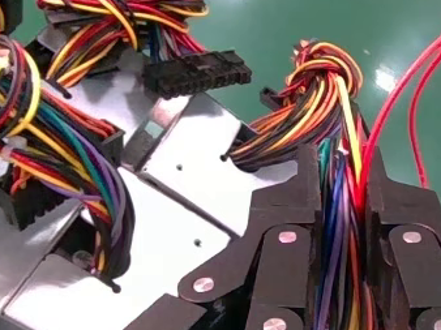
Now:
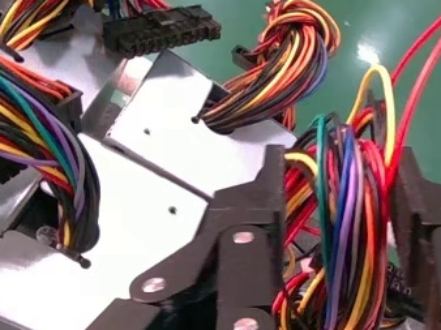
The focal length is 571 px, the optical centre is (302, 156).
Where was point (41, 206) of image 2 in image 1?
[78, 232]
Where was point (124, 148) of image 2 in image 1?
[158, 182]
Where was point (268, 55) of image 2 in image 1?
[293, 98]
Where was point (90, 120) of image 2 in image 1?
[127, 151]
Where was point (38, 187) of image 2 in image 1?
[78, 215]
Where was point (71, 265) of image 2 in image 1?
[103, 289]
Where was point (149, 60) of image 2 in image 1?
[184, 100]
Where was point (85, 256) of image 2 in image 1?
[116, 281]
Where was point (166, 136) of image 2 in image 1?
[196, 172]
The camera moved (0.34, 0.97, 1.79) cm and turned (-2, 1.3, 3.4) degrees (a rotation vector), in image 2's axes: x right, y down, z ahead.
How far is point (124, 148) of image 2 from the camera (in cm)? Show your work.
In image 1: (158, 182)
Lens distortion: small
Corrected for the turn = (158, 182) rotated by (2, -1.3, -3.4) degrees = (146, 171)
Parallax in y = 171 − 148 = 23 px
Pixels from centre = 171 − 156 = 15 px
Depth = (focal length × move down − pixels from centre × move ahead) ÷ parallax = (571 × 0.97 − 15 × 1.79) ÷ 23 = (553.87 − 26.85) ÷ 23 = 527.02 ÷ 23 = 22.9 cm
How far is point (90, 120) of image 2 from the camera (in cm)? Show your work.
In image 1: (127, 151)
Lens distortion: small
Corrected for the turn = (127, 151) rotated by (2, -1.3, -3.4) degrees = (112, 142)
Parallax in x = 112 − 90 = 22 px
Pixels from centre = 112 − 302 = -190 px
Depth = (focal length × move right − pixels from centre × move ahead) ÷ parallax = (571 × 0.34 − (-190) × 1.79) ÷ 22 = (194.14 − (-340.1)) ÷ 22 = 534.24 ÷ 22 = 24.3 cm
